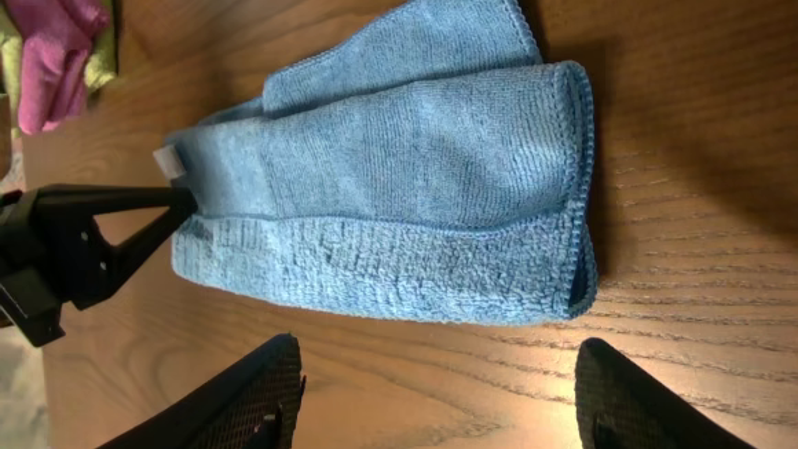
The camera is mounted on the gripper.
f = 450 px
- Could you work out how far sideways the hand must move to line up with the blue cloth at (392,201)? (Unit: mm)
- Compared with the fingertips, the blue cloth at (392,201) sits off to the side by 19 millimetres to the left.
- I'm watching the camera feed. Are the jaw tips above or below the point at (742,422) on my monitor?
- In the shot, the jaw tips are above the point at (742,422).
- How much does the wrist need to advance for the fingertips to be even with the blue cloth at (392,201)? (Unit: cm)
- The along-axis distance from the fingertips to the blue cloth at (392,201) works out to 10.3 centimetres.
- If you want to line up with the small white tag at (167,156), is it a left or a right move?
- The lateral correction needed for the small white tag at (167,156) is to the left.
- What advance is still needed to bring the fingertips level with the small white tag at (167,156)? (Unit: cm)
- In the pointing direction, the distance still to close between the jaws and the small white tag at (167,156) is 21.4 centimetres.
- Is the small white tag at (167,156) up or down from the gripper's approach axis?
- To aim directly at the small white tag at (167,156), the end effector must shift, in its own frame, down.
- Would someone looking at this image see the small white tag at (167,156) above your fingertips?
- Yes.
